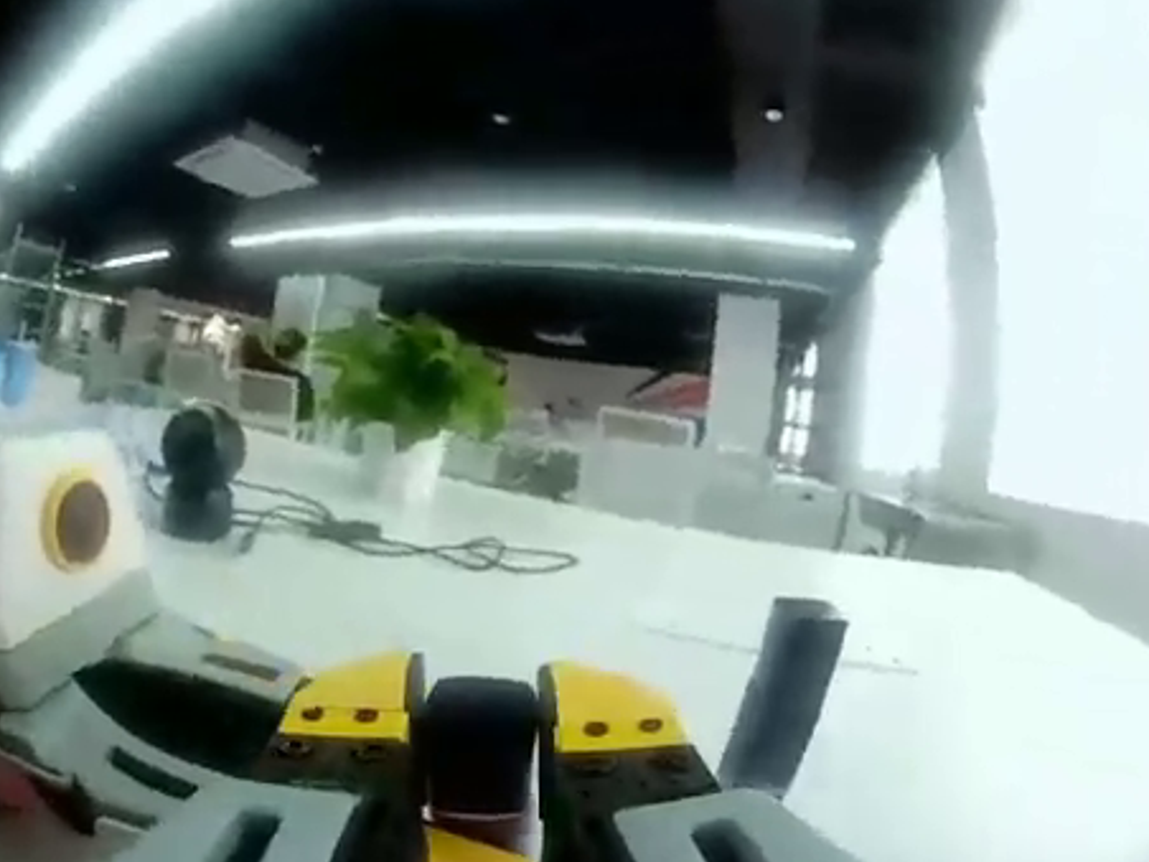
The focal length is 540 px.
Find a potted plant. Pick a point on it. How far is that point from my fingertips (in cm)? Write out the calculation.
Where the fingertips would meet: pixel (548, 620), depth ≈ 12.8 cm
Potted plant: pixel (413, 385), depth ≈ 84.4 cm
Forward = object depth - fingertip depth = 84.4 - 12.8 = 71.6 cm
Right of the fingertips ≈ -15.4 cm
Down from the fingertips ≈ -8.0 cm
Straight-line distance = √(forward² + right² + down²) = √(71.6² + (-15.4)² + (-8.0)²) = 73.7 cm
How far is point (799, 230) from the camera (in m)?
3.352
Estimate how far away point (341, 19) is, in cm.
208.7
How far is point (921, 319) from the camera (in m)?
2.404
